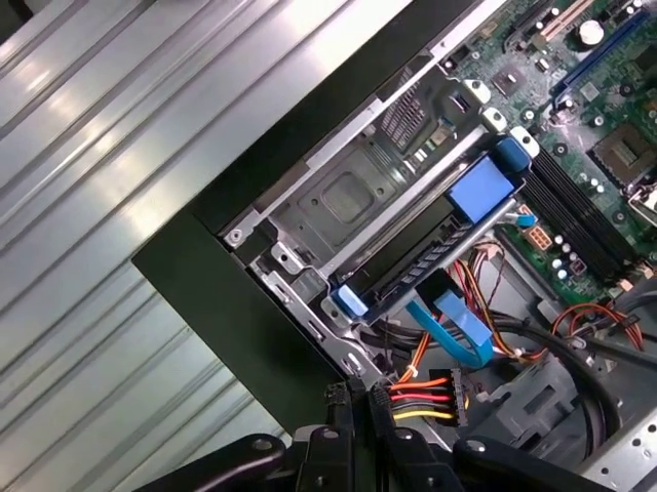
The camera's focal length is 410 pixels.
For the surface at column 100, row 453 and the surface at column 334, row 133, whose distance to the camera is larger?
The surface at column 100, row 453
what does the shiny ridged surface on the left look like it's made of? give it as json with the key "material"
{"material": "metal"}
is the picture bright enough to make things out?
yeah, well lit
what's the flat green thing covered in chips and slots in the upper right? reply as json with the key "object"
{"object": "motherboard"}
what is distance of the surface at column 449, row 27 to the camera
0.185 m
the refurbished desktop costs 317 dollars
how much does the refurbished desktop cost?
it costs 317 dollars.
